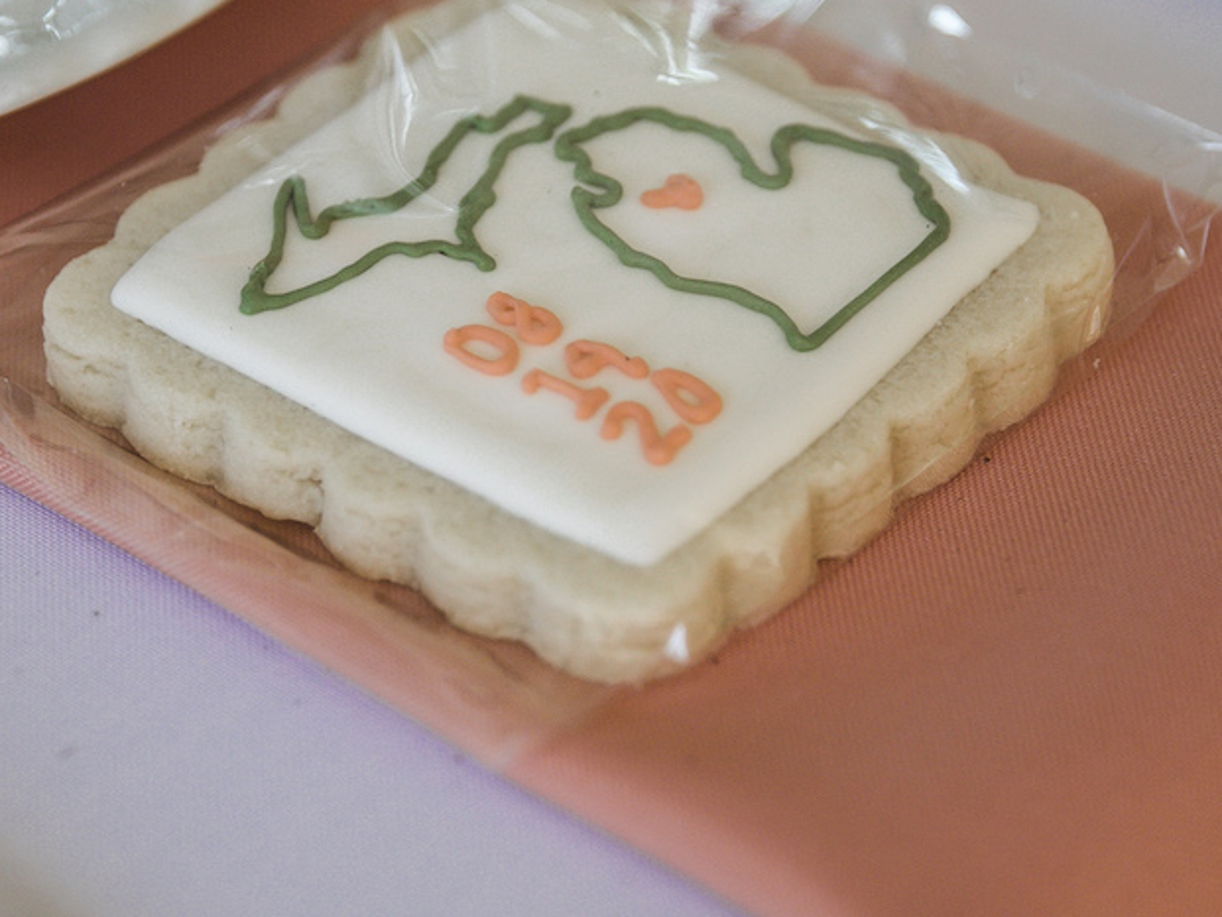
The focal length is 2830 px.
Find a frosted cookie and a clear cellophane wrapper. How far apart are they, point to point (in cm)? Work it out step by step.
Frosted cookie: pixel (579, 321), depth ≈ 24.5 cm
Clear cellophane wrapper: pixel (715, 18), depth ≈ 29.5 cm
Gap in the image plane ≈ 3.6 cm
Depth gap = 29.5 - 24.5 = 5.0 cm
Total distance = √(gap in the image plane² + depth gap²) = √(3.6² + 5.0²) = 6.2 cm
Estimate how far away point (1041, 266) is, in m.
0.255
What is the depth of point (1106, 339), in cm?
26.2
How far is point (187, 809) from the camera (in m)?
0.233
